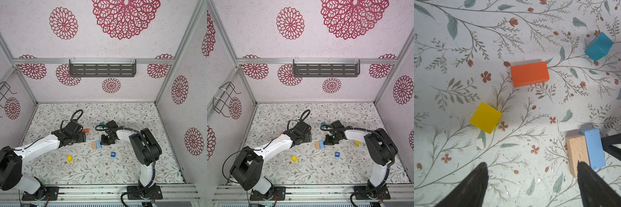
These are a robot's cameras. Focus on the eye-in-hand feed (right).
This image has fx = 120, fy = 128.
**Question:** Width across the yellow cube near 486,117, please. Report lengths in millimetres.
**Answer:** 32 millimetres

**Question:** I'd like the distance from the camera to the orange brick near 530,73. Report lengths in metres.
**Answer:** 0.188 metres

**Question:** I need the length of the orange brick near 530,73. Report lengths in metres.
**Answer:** 0.060 metres

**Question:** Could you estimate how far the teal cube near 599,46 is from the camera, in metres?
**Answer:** 0.204 metres

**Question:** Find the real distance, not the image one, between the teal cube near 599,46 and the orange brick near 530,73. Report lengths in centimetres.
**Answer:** 13.2 centimetres

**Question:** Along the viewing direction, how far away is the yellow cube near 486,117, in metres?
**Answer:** 0.154 metres

